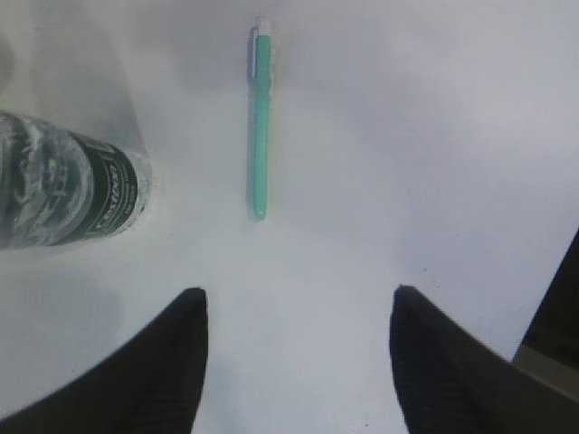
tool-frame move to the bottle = 10 cm left, 1 cm up and 9 cm forward
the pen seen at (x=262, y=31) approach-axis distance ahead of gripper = 21 cm
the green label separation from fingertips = 16 cm
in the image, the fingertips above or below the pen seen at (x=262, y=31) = below
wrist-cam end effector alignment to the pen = 2 cm left and 7 cm up
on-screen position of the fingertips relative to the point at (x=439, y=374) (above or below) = above
